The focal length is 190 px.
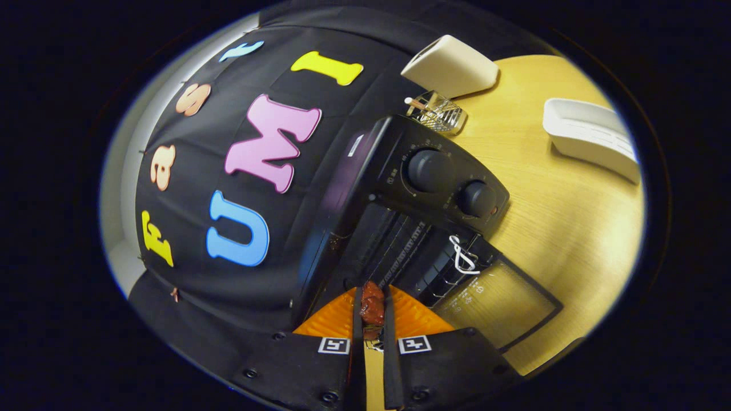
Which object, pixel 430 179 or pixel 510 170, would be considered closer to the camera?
pixel 430 179

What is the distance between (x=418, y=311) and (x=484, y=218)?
12.5cm

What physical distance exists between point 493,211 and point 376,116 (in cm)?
62.6

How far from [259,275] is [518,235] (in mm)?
905

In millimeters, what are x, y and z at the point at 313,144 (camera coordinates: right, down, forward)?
(-206, -285, 611)

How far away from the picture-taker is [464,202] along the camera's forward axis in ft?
0.49

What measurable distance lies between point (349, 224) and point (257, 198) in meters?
0.64

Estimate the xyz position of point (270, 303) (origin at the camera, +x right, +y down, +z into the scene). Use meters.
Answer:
(-0.496, 0.513, 0.727)

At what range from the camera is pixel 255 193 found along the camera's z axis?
61.5cm

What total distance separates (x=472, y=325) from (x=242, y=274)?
0.90 m

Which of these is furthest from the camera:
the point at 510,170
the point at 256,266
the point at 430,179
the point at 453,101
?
the point at 256,266

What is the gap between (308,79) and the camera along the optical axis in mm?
517

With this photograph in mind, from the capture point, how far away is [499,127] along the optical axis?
9.03 inches

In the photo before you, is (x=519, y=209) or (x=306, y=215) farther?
(x=306, y=215)

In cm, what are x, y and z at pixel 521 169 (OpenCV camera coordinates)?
(20.1, -6.6, 18.3)

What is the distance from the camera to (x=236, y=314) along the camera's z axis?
655mm

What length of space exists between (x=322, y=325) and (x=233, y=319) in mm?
1060

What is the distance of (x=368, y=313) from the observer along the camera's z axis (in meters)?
0.10

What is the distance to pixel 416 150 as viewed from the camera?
0.419 ft

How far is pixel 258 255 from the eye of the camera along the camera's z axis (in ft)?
2.21

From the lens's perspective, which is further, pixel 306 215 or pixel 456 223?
pixel 306 215

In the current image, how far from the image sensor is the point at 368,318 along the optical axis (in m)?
0.09

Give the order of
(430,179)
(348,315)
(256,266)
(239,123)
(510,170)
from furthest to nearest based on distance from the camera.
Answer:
(256,266)
(239,123)
(510,170)
(430,179)
(348,315)
